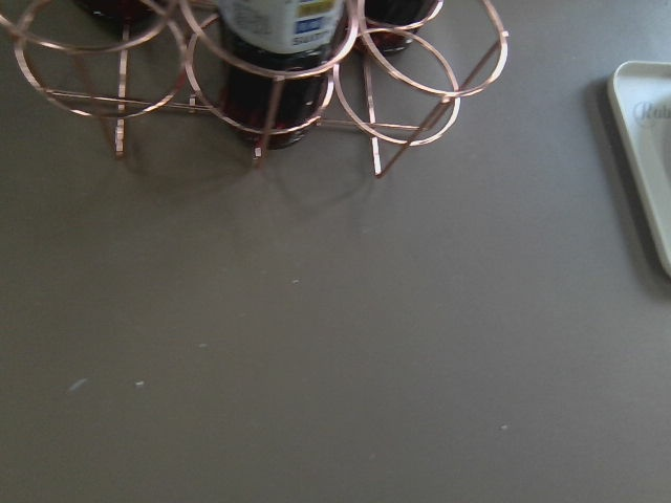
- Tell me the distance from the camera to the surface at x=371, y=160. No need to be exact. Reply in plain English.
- I'd say 36 cm.
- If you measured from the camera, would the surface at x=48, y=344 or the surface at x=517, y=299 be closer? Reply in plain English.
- The surface at x=48, y=344.
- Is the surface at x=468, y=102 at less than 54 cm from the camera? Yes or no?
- Yes.
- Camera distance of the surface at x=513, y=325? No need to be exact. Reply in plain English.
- I'd estimate 35 cm.
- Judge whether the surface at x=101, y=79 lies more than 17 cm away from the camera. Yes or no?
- Yes.
